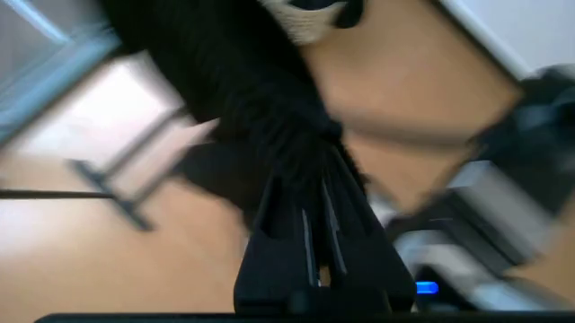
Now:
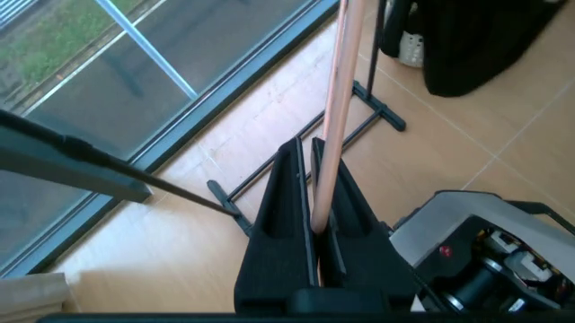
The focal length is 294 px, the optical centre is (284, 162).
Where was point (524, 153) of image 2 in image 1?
[366, 128]
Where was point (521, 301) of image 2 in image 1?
hidden
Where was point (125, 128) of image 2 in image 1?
out of view
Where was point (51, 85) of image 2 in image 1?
out of view
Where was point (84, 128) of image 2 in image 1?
out of view
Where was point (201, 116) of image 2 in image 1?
[53, 85]
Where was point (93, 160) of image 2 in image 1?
out of view
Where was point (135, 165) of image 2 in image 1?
out of view
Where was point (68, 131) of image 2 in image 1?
out of view
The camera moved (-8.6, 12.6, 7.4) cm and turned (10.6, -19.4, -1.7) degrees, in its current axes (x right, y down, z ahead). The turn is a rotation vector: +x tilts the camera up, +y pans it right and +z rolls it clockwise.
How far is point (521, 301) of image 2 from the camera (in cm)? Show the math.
Match in image 1: hidden, so can't triangulate
Depth ≈ 69.9 cm
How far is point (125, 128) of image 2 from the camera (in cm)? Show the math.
Match in image 1: out of view, so can't triangulate
Depth ≈ 118.5 cm
